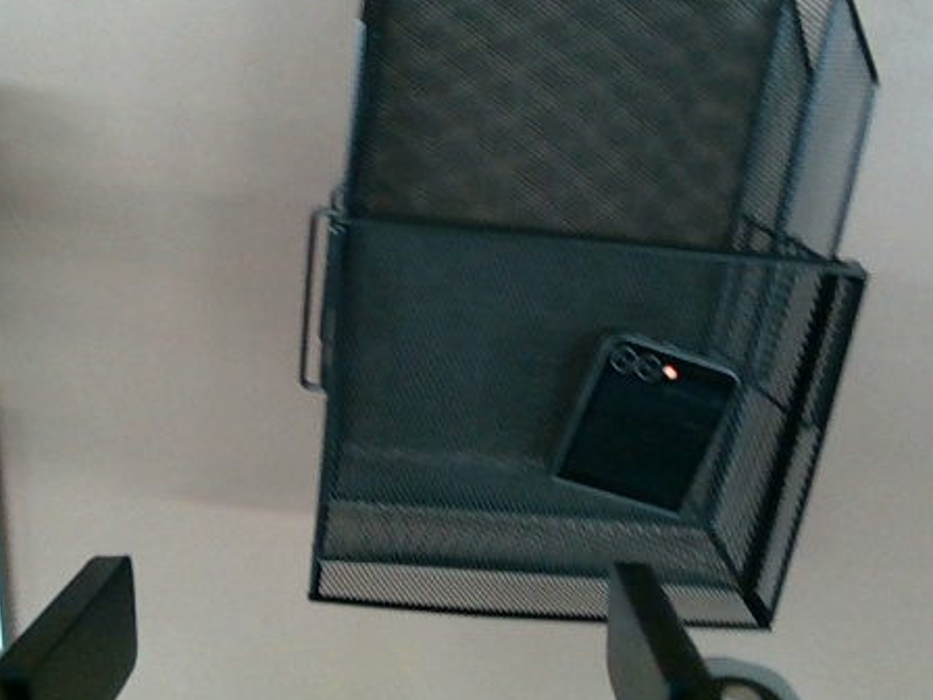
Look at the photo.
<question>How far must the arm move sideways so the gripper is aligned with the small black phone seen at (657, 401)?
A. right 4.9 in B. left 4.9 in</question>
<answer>A. right 4.9 in</answer>
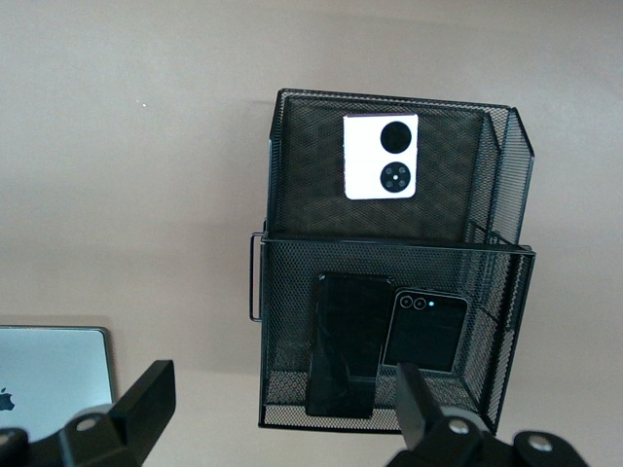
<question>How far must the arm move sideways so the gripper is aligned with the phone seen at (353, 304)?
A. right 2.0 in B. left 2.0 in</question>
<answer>A. right 2.0 in</answer>
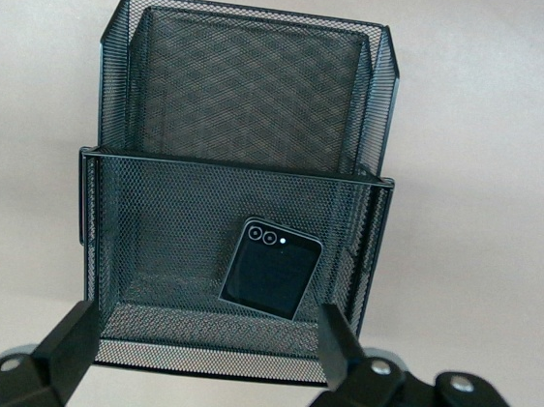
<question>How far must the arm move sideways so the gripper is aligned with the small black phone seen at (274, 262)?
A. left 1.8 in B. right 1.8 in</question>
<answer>B. right 1.8 in</answer>
